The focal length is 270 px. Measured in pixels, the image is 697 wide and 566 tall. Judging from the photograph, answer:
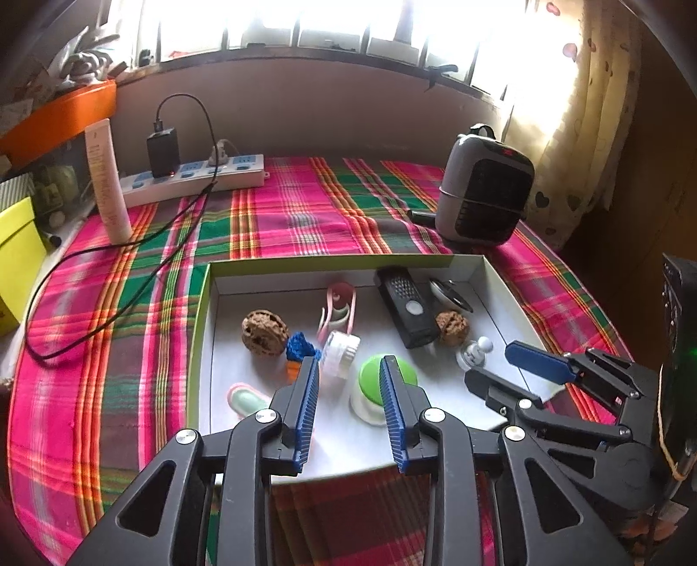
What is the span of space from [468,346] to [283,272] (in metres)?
0.149

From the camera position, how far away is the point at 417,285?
9.25 inches

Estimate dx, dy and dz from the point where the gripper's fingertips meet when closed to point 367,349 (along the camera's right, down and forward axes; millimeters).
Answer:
(14, 3, 57)

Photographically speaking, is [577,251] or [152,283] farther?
[577,251]

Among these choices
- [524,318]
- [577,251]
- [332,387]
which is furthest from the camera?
[577,251]

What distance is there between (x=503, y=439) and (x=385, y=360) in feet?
0.207

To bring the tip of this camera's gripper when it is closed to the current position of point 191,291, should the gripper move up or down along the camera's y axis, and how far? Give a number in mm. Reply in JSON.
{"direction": "up", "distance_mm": 38}

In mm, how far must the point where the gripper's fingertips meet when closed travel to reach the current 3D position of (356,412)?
44

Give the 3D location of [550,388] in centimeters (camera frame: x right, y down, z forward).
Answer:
(15.4, 7.1, 15.3)

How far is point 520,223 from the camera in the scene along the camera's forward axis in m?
0.418

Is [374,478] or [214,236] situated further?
[214,236]

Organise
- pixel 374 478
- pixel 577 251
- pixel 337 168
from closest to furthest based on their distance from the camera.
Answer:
pixel 374 478
pixel 337 168
pixel 577 251

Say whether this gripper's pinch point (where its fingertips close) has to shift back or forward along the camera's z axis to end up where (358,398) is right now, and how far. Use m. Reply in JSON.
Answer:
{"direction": "forward", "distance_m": 0.030}

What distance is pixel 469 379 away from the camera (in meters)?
0.149

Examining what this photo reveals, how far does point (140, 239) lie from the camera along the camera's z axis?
0.236m

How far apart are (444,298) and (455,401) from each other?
8.0cm

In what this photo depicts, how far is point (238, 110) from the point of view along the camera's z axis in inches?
15.53

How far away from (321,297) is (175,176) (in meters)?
0.293

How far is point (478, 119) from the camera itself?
52.5 cm

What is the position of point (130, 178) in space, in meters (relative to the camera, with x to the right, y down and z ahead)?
(-0.344, -0.186, 0.290)

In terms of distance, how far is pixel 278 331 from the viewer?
16.0 cm

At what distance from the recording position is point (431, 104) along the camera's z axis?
480 mm

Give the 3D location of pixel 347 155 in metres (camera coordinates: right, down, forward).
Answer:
(-0.002, -0.298, 0.517)

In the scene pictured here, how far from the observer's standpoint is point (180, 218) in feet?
0.888

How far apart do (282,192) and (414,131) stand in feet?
1.271

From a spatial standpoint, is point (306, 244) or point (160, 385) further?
point (306, 244)

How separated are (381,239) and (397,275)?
0.090 meters
